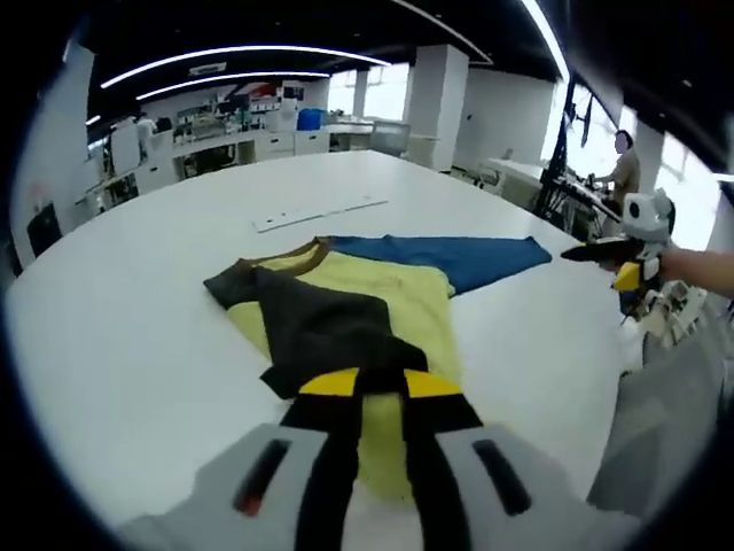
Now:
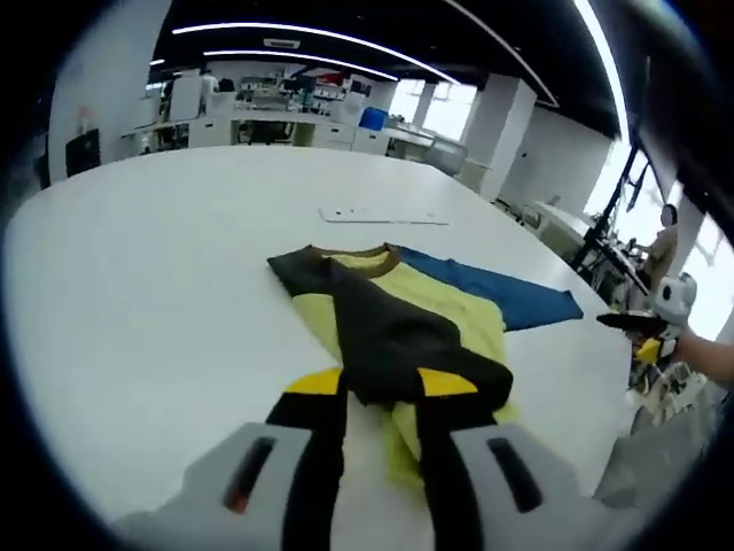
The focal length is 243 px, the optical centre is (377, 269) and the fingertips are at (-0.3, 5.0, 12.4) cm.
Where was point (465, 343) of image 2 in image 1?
[397, 319]
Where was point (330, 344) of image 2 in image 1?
[263, 348]
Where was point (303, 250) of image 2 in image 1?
[235, 265]
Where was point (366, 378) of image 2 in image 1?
[287, 374]
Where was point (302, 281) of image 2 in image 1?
[232, 294]
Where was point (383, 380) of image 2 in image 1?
[302, 373]
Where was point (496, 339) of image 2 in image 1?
[440, 307]
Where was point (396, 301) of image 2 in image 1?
[320, 291]
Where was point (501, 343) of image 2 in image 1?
[447, 310]
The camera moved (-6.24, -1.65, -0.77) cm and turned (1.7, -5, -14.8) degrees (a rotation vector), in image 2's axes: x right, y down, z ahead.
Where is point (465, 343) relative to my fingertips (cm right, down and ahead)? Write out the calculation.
Match in image 1: (397, 319)
Lens distortion: too large to triangulate
Depth by eye ≈ 23.6 cm
Right of the camera ≈ 9.2 cm
Down from the camera ≈ 7.8 cm
Offset = (right, down, depth) − fingertips = (9.2, 7.8, 23.6) − (-0.3, 5.0, 12.4) = (9.5, 2.8, 11.2) cm
Between the fingers? no
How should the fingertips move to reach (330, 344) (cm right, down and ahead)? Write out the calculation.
Match in image 1: (263, 348)
Lens distortion: too large to triangulate
Depth by eye ≈ 21.3 cm
Right of the camera ≈ -4.3 cm
Down from the camera ≈ 6.9 cm
Offset = (right, down, depth) − fingertips = (-4.3, 6.9, 21.3) − (-0.3, 5.0, 12.4) = (-4.0, 1.9, 8.9) cm
Between the fingers? no
